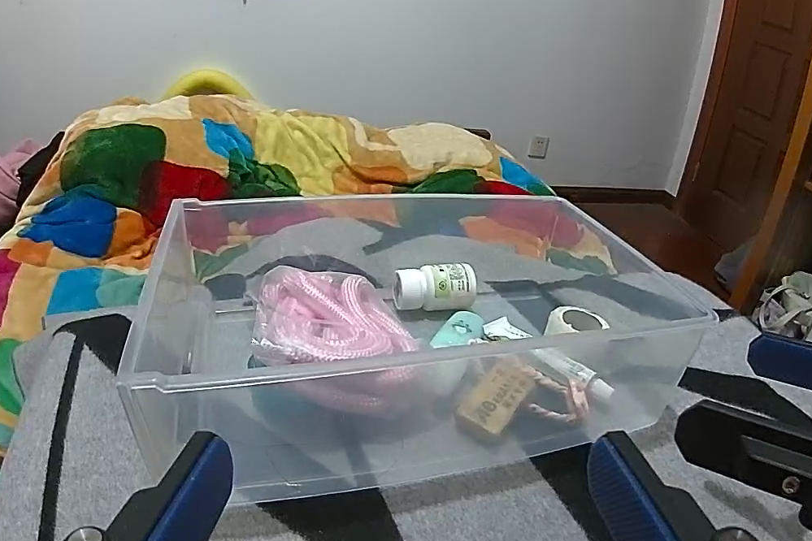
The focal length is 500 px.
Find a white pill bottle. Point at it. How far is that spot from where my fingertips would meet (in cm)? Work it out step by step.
Where the fingertips would meet: at (410, 433), depth ≈ 13.1 cm
White pill bottle: at (435, 286), depth ≈ 31.1 cm
Ahead = object depth - fingertip depth = 31.1 - 13.1 = 18.0 cm
Right of the fingertips ≈ 1.5 cm
Down from the fingertips ≈ -4.6 cm
Straight-line distance = √(ahead² + right² + down²) = √(18.0² + 1.5² + (-4.6)²) = 18.6 cm
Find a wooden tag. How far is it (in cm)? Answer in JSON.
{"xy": [492, 400], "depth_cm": 19.1}
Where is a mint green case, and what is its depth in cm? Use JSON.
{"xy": [456, 331], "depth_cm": 28.5}
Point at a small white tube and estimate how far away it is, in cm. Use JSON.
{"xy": [574, 370], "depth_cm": 19.8}
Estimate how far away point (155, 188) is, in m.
0.617
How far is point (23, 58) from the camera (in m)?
1.138
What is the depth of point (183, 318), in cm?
22.7
